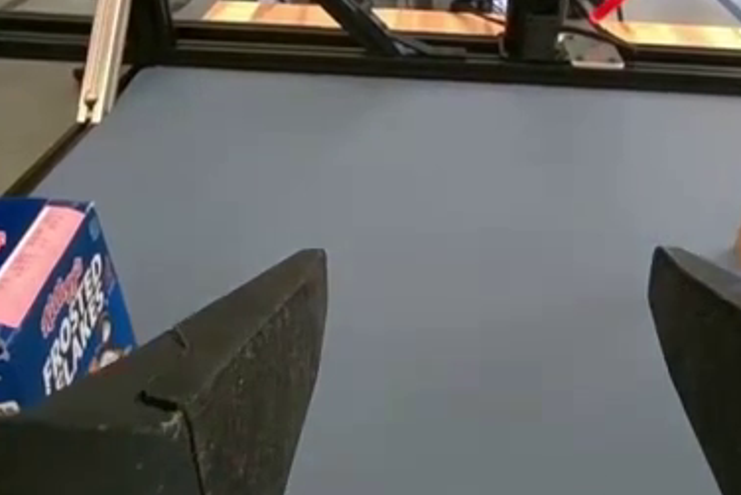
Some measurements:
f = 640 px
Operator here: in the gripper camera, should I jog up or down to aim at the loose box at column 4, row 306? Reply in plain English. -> In the gripper's camera frame, the direction toward the loose box at column 4, row 306 is down.
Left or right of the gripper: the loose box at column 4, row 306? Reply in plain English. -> The side of the gripper that the loose box at column 4, row 306 is on is the left.
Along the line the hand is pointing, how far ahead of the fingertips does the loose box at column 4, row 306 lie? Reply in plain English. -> Moving straight along its axis, the tool tip reaches the level of the loose box at column 4, row 306 after 0.066 meters.
